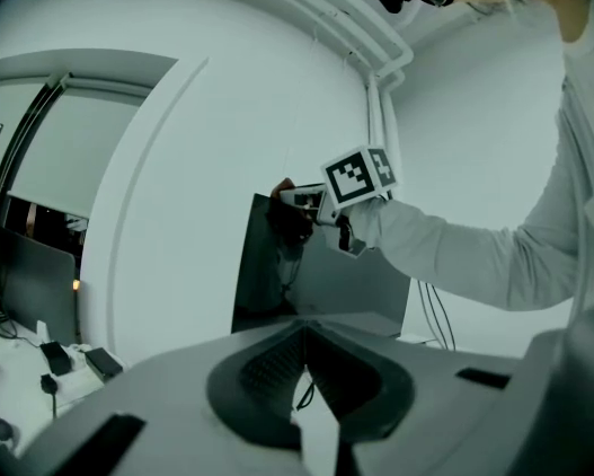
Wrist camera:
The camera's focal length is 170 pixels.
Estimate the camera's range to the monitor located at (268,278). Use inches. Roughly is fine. About 13 inches
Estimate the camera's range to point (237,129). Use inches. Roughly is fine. About 22 inches
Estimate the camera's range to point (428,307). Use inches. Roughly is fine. About 31 inches
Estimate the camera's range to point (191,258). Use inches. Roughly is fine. About 18 inches
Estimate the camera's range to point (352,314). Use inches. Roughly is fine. About 17 inches
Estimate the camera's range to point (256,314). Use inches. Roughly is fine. About 13 inches
